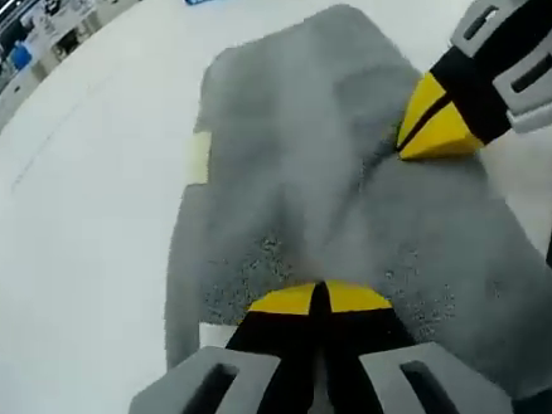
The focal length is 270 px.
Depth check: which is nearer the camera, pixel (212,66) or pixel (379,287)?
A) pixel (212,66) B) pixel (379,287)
B
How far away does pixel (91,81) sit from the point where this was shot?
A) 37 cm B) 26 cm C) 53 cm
A
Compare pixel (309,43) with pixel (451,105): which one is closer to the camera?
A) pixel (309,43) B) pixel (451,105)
B
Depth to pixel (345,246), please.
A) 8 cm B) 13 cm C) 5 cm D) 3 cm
B
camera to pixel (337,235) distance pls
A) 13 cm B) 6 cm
A
